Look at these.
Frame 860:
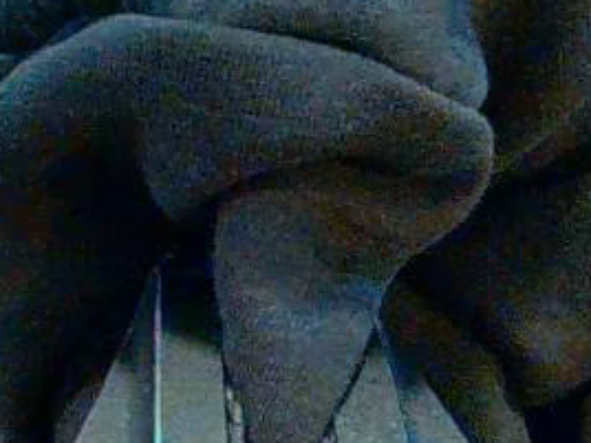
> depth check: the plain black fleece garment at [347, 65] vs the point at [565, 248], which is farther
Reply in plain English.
The more distant is the point at [565, 248].
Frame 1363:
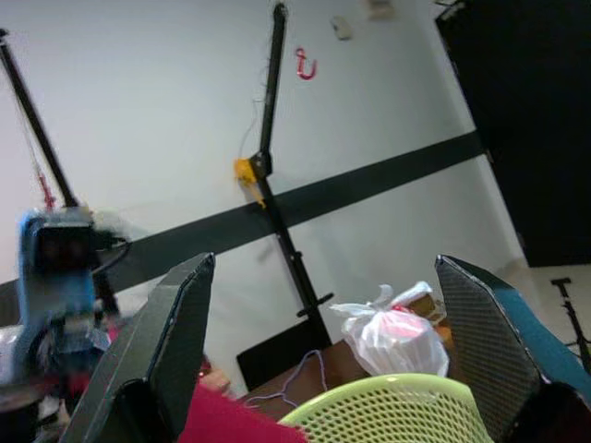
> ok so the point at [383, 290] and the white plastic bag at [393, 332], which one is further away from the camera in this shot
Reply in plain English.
The point at [383, 290].
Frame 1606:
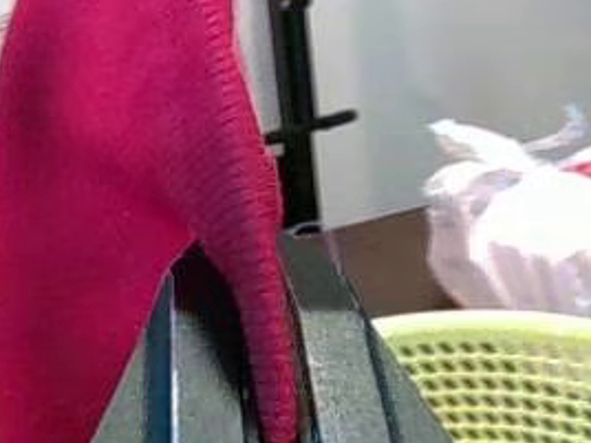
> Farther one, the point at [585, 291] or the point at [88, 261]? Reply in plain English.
The point at [585, 291] is the farther one.
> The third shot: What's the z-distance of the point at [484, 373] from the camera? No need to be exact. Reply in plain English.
56 cm or so.
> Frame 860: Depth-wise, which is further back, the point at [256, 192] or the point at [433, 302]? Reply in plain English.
I think the point at [433, 302].
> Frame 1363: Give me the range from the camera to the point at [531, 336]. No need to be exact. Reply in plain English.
7 cm, roughly.
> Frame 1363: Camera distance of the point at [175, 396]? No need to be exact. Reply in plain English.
It's 7 cm away.
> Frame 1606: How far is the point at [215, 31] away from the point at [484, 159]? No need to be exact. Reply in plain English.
About 64 cm apart.
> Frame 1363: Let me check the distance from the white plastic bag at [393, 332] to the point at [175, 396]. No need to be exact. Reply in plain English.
I get 65 cm.
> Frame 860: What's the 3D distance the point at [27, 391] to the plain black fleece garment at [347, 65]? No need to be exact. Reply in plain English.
Approximately 6 cm.
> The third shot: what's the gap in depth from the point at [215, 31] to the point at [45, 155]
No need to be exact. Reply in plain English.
Just about 4 cm.
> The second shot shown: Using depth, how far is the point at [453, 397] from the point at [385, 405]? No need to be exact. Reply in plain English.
Looks like 11 cm.
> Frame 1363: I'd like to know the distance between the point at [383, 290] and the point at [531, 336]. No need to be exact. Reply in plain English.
About 74 cm, straight-line.
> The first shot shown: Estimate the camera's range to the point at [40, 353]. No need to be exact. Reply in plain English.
10 cm, roughly.
